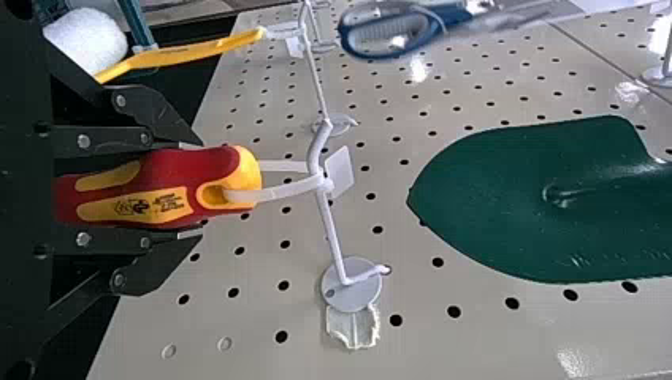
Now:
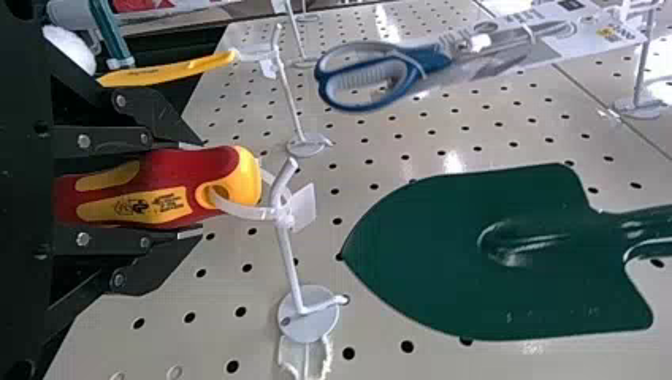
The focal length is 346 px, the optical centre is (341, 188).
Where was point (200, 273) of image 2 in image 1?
[238, 250]
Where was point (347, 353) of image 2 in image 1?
[395, 320]
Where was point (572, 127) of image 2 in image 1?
[600, 99]
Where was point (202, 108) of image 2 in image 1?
[221, 95]
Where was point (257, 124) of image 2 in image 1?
[279, 107]
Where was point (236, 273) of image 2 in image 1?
[275, 249]
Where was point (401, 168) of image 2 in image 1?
[430, 143]
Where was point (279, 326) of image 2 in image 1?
[324, 298]
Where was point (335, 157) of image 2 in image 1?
[361, 136]
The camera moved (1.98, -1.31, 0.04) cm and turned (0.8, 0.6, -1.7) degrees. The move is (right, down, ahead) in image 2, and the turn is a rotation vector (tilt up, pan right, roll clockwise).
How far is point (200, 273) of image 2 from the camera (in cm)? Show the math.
Same point in image 1: (238, 250)
Lens distortion: small
With the camera's turn undone = (238, 250) rotated by (-0.8, -0.6, 1.7) degrees = (232, 252)
Parallax in x = 232 − 200 = 32 px
Pixels from centre = 232 − 341 = -109 px
Depth = (focal length × move right − pixels from centre × move ahead) / parallax = (346 × 1.98 − (-109) × 0.04) / 32 = (685.08 − (-4.36)) / 32 = 689.44 / 32 = 21.5 cm
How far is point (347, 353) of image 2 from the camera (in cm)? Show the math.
Same point in image 1: (395, 320)
Lens distortion: small
With the camera's turn undone = (395, 320) rotated by (-0.8, -0.6, 1.7) degrees = (388, 327)
Parallax in x = 388 − 347 = 41 px
Pixels from centre = 388 − 341 = 47 px
Depth = (focal length × move right − pixels from centre × move ahead) / parallax = (346 × 1.98 − 47 × 0.04) / 41 = (685.08 − 1.88) / 41 = 683.2 / 41 = 16.7 cm
